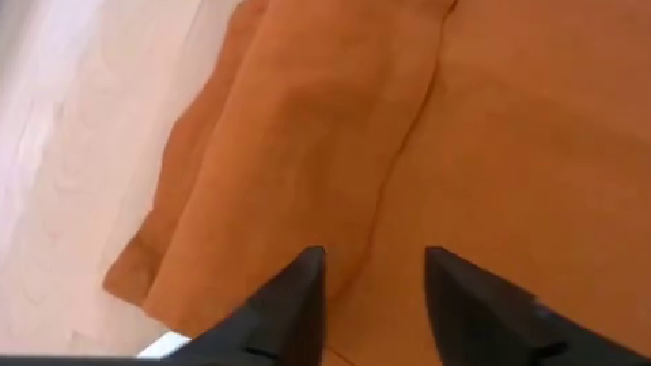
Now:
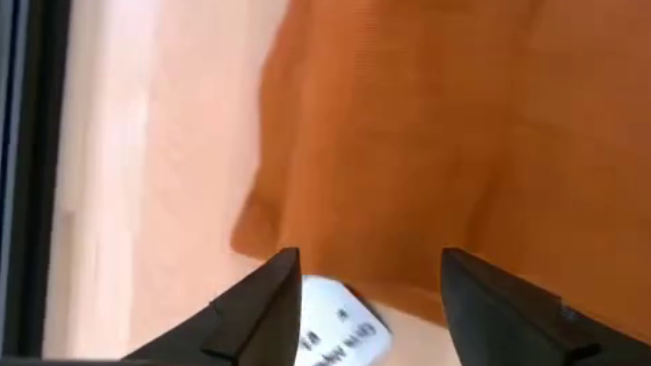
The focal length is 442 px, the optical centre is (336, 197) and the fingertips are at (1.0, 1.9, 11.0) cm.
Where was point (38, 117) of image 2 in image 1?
out of view
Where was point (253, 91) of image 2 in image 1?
[162, 139]
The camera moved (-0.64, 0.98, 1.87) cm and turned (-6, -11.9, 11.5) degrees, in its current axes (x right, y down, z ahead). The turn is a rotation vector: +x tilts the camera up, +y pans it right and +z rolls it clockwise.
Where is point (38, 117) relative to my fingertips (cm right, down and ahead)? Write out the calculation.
Same point in image 1: out of view, so can't triangulate
Depth by eye ≈ 21.8 cm
Right of the camera ≈ -14.9 cm
Down from the camera ≈ -4.0 cm
From the fingertips = (right, down, depth) - fingertips = (-14.9, -4.0, 21.8) - (1.0, 1.9, 11.0) = (-15.9, -5.9, 10.8) cm
Is that point where the fingertips would close? no
